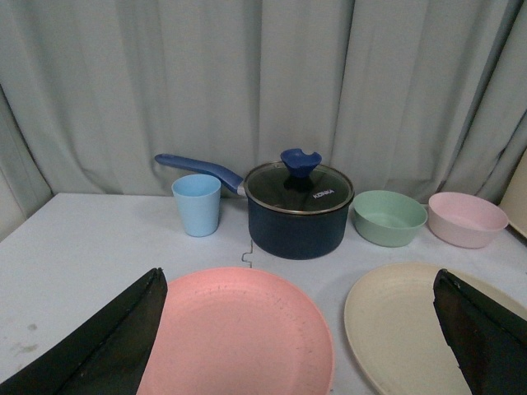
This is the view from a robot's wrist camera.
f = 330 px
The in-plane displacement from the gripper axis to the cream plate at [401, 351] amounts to 0.146 meters right and 0.257 meters down.
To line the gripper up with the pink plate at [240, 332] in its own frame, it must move 0.256 meters down.
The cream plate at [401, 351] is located 0.333 meters from the end effector's fingertips.
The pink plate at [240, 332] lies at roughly 0.386 meters from the camera.
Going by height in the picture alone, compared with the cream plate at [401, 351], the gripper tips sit higher.
